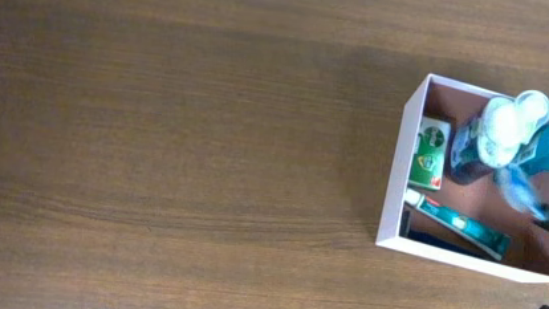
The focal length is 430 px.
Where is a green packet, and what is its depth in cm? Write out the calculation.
Location: (432, 135)
Edges: (423, 187), (436, 119)
Size in the image = √((436 − 423)² + (187 − 119)²) = 69 px
Physical size ≈ 8.9 cm
Distance from the camera = focal length × physical size ÷ size in the image = 430 × 8.9 ÷ 69 = 55.5 cm
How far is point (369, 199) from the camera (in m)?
0.537
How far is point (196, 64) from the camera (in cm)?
55.1
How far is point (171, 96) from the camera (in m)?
0.537
